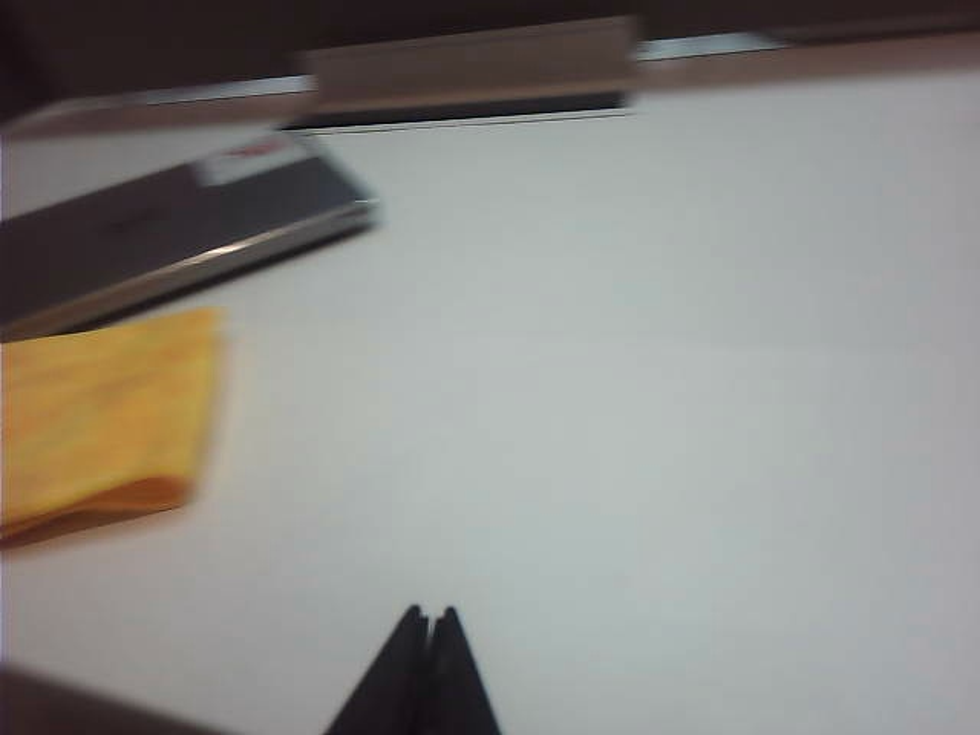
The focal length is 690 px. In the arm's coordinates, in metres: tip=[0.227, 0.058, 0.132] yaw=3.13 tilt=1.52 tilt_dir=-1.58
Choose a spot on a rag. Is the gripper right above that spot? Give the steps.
Rag: pixel (100, 423)
Going straight down, the gripper lands: below the image
Gap right in the image ≈ -0.196 m
Gap up in the image ≈ 0.193 m
Image right, in the arm's axes = (cos(yaw), sin(yaw)) = (cos(3.13), sin(3.13)) = (-1.000, 0.012)
Image up, in the arm's axes = (-sin(yaw), cos(yaw)) = (-0.012, -1.000)
Move = gap right × image right + gap up × image up = -0.196 × (-1.000, 0.012) + 0.193 × (-0.012, -1.000) = (0.194, -0.195) m
Goal = tip + move = (0.227, 0.058) + (0.194, -0.195) = (0.421, -0.137) m
Length of the move = √(0.194² + (-0.195)²) = 0.275 m
Lined up (within 0.02 m)? 0.275 ≥ 0.02, so no
